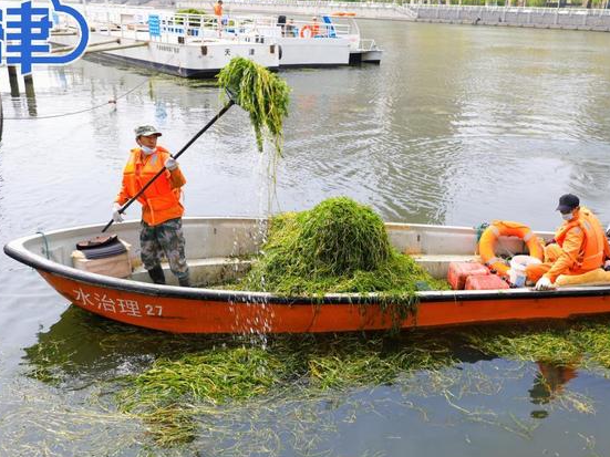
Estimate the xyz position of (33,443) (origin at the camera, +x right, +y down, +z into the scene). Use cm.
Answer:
(-245, 195, 556)

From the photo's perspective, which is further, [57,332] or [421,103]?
[421,103]

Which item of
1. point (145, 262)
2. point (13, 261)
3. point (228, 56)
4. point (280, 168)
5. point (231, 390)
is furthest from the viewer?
point (228, 56)

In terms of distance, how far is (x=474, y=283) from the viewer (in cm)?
737

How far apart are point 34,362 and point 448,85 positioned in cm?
2513

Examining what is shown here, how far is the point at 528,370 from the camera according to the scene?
6720 mm

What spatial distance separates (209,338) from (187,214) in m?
4.77

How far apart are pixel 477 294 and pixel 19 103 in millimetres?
20377

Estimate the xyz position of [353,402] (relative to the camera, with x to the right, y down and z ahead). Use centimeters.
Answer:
(51, 182, 618)

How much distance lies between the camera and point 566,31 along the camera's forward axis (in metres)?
74.2

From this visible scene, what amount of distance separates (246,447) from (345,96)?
821 inches

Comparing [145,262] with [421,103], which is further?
[421,103]

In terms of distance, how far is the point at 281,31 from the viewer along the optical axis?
32.9 m

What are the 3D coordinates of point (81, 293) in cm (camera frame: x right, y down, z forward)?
(-257, 75, 704)

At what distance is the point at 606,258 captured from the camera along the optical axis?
24.7 ft

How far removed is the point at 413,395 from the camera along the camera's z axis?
20.7 feet

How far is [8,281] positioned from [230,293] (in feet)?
13.1

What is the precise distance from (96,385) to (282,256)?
2.47 metres

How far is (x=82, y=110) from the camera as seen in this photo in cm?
2112

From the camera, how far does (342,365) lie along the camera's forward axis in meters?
6.67

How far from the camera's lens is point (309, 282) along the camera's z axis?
690 centimetres

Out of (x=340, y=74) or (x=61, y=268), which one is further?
(x=340, y=74)

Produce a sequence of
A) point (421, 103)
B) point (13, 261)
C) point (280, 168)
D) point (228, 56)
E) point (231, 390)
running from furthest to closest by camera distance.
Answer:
1. point (228, 56)
2. point (421, 103)
3. point (280, 168)
4. point (13, 261)
5. point (231, 390)
